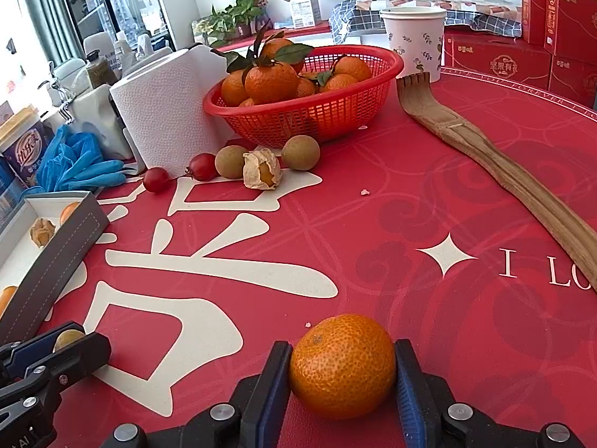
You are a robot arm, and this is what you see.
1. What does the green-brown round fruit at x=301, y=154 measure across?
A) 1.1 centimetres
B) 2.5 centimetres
B)
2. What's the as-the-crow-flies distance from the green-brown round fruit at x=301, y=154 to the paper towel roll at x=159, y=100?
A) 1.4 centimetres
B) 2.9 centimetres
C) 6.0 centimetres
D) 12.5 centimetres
D)
